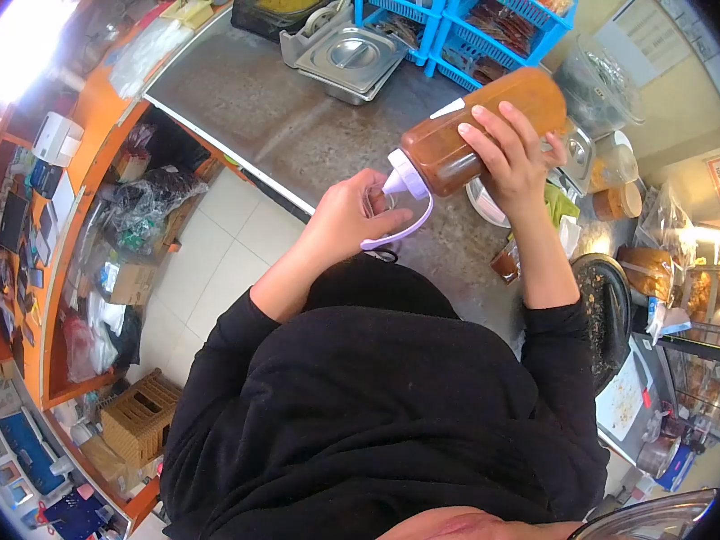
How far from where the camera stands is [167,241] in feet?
3.94

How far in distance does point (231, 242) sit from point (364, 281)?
1087mm

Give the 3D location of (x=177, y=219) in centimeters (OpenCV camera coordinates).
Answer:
(-91.9, -25.5, 116.8)

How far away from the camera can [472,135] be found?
224 millimetres

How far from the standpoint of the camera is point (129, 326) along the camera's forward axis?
1.17 meters

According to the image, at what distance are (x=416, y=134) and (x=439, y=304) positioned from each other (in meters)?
0.30

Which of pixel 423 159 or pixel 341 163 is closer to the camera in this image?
pixel 423 159

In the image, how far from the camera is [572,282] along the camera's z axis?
0.29 m

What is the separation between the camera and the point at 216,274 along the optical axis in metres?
1.36

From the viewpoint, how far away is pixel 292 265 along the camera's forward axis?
0.30 meters

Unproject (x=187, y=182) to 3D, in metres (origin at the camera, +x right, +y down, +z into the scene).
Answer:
(-0.801, -0.410, 1.072)

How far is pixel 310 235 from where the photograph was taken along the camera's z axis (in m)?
0.29

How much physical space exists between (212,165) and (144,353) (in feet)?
4.01

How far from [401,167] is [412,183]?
1.9 centimetres

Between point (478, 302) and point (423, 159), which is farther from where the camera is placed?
point (478, 302)

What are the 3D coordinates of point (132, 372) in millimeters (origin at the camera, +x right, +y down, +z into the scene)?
(-1450, 661, 1243)

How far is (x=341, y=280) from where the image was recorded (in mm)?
532

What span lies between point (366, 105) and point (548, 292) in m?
0.50

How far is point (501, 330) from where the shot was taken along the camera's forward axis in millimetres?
533

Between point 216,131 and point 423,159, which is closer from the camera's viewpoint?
point 423,159

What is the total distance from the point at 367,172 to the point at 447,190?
0.09m
